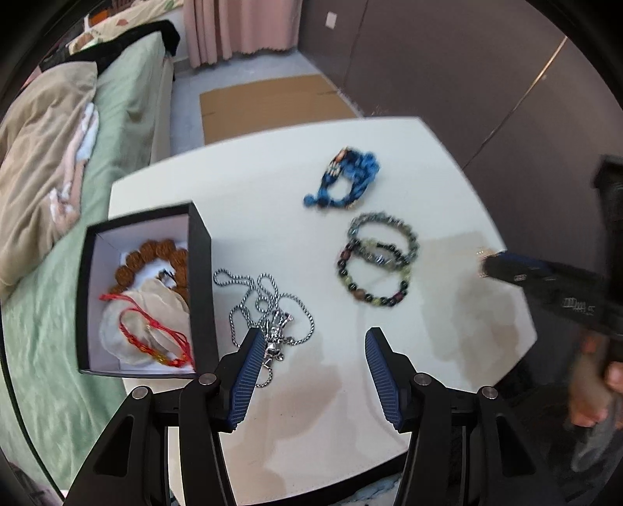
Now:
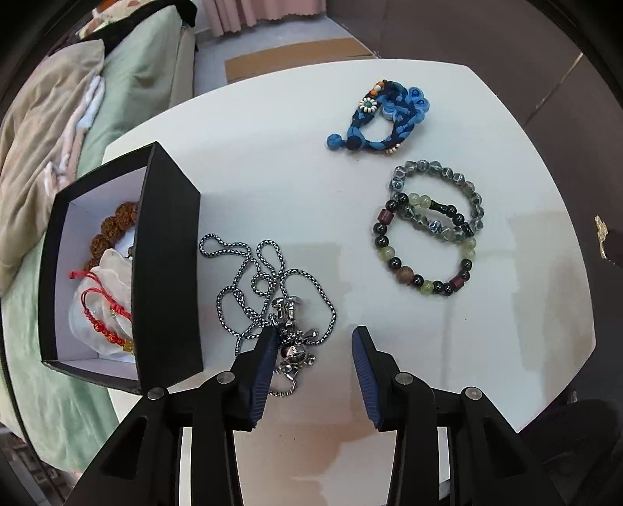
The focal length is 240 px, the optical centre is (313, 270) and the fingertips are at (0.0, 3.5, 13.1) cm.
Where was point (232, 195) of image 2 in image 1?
[235, 239]
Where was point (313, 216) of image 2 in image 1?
[295, 256]
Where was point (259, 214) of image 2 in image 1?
[256, 255]
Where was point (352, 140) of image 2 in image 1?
[322, 201]
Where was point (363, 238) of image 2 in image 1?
[330, 270]
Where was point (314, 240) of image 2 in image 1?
[297, 273]
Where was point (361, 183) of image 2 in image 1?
[328, 231]
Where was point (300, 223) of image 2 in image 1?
[287, 261]
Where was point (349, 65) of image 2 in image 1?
[320, 128]
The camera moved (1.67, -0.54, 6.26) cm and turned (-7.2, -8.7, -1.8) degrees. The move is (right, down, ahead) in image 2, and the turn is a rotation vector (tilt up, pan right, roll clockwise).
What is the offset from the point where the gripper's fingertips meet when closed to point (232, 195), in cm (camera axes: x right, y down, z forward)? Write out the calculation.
Match in image 1: (235, 239)
Lens distortion: small
Without the rotation = (235, 239) rotated by (7.2, 8.7, 1.8) degrees = (274, 207)
Disparity in x = 274 - 232 = 42 px
Pixels from centre = 274 - 313 = -39 px
Depth = (focal length * move right - pixels from centre * move ahead) / disparity = (240 * 1.67 - (-39) * 6.26) / 42 = (400.8 - (-244.14)) / 42 = 644.94 / 42 = 15.4 cm
Right of the camera ~ -5.6 cm
Down from the camera ~ -5.2 cm
Offset = (right, down, depth) - fingertips = (-5.6, -5.2, 15.4) - (0.0, 3.5, 13.1) = (-5.6, -8.7, 2.3) cm
Between the fingers? no
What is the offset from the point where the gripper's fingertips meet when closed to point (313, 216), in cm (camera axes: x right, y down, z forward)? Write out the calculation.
Match in image 1: (295, 256)
Lens distortion: small
Without the rotation = (295, 256) rotated by (7.2, 8.7, 1.8) degrees = (332, 225)
Disparity in x = 332 - 313 = 19 px
Pixels from centre = 332 - 313 = 19 px
Depth = (focal length * move right - pixels from centre * move ahead) / disparity = (240 * 1.67 - 19 * 6.26) / 19 = (400.8 - 118.94) / 19 = 281.86 / 19 = 14.8 cm
Right of the camera = (x - centre x) * depth / focal length = (313 - 313) * 14.8 / 240 = 0.0 cm
Down from the camera = (y - centre y) * depth / focal length = (216 - 270) * 14.8 / 240 = -3.3 cm
Offset = (right, down, depth) - fingertips = (0.0, -3.3, 14.8) - (0.0, 3.5, 13.1) = (0.0, -6.8, 1.7) cm
Between the fingers? no
